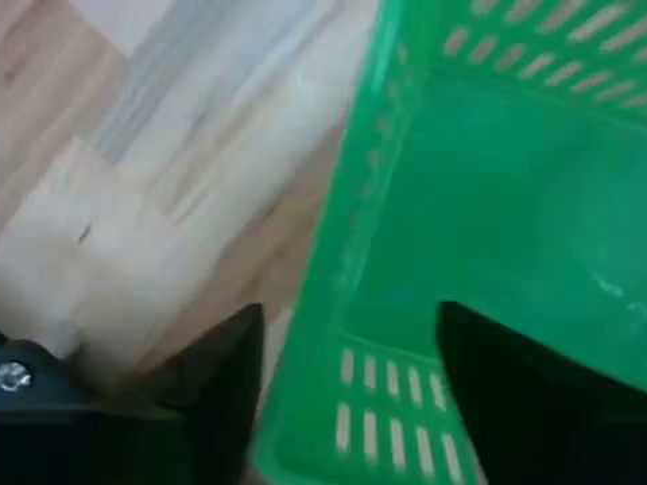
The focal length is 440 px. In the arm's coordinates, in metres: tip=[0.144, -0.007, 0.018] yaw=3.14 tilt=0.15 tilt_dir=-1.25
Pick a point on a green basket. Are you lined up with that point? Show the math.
Green basket: at (531, 202)
Spot straight below the gripper: (346, 287)
Gap right in the image ≈ 0.056 m
Gap up in the image ≈ 0.027 m
Image right, in the arm's axes = (cos(yaw), sin(yaw)) = (cos(3.14), sin(3.14)) = (-1.000, 0.002)
Image up, in the arm's axes = (-sin(yaw), cos(yaw)) = (-0.002, -1.000)
Move = gap right · image right + gap up · image up = 0.056 · (-1.000, 0.002) + 0.027 · (-0.002, -1.000) = (-0.056, -0.027) m
New position = tip + move = (0.144, -0.007) + (-0.056, -0.027) = (0.088, -0.034) m
Distance to move = √((-0.056)² + (-0.027)²) = 0.062 m
Lined up (within 0.02 m)? 0.062 ≥ 0.02, so no
